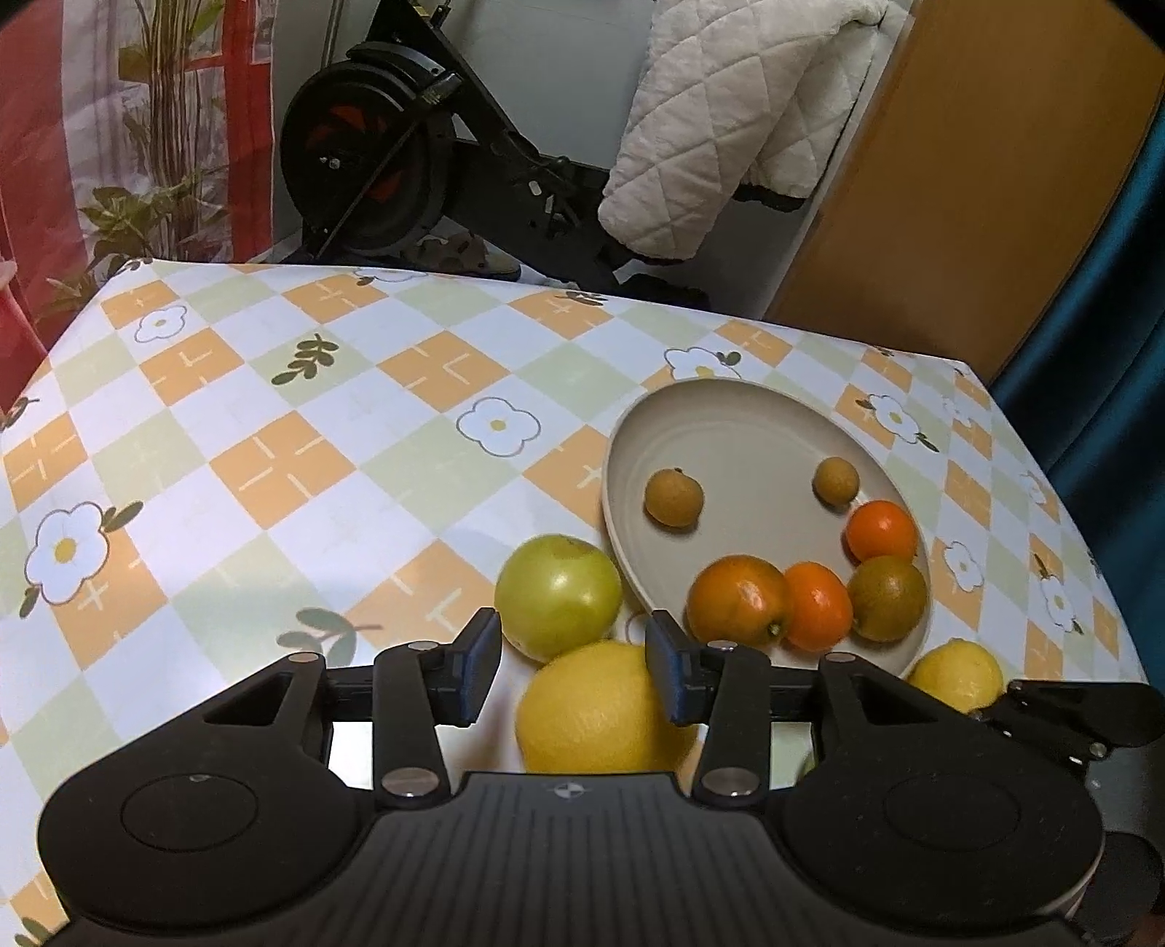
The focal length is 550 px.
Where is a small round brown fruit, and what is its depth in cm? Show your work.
Position in the image: (673, 497)
Edge pixels: (674, 468), (674, 528)
Span in the image = 528 - 468 = 60 px
True span ~ 2.8 cm
Distance = focal length * true span / span in the image = 550 * 2.8 / 60 = 25.7 cm
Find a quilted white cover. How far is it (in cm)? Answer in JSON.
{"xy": [746, 90], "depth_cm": 52.1}
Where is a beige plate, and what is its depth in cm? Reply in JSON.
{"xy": [754, 445], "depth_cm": 31.2}
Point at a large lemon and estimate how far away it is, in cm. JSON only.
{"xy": [588, 712], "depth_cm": 15.2}
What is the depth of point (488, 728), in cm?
19.1
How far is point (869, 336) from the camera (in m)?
0.60
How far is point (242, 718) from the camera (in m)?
0.08
